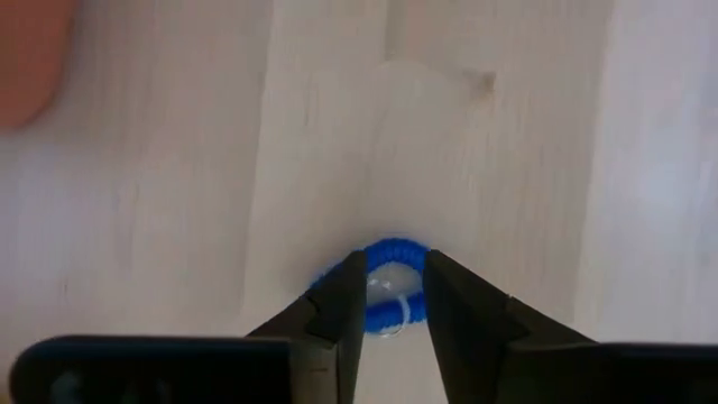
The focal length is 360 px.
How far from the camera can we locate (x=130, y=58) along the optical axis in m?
0.145

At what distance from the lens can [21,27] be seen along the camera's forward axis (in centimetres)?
11.4

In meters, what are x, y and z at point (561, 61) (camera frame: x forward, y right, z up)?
(0.152, 0.084, 0.061)

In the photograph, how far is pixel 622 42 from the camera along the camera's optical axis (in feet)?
0.505

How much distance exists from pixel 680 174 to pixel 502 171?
81 millimetres

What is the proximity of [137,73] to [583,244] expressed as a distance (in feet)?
0.653

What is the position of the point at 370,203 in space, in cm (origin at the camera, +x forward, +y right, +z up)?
(15.0, 0.4, 0.1)

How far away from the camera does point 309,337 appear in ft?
0.192

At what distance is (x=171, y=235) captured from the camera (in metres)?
0.147

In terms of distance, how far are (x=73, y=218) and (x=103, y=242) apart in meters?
0.016

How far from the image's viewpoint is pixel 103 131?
5.71 inches

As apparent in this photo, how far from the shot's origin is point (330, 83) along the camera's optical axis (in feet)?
0.486

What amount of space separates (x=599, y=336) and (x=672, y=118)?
10.0cm

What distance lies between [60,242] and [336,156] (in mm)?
117

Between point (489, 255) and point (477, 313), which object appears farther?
point (489, 255)

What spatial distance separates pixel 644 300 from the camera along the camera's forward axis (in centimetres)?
15.7

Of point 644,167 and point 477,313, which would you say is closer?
point 477,313

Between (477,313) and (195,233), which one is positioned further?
(195,233)

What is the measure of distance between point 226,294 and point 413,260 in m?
0.078

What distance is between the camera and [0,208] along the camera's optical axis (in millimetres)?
144

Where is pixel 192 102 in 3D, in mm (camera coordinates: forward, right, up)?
(146, -69, 42)
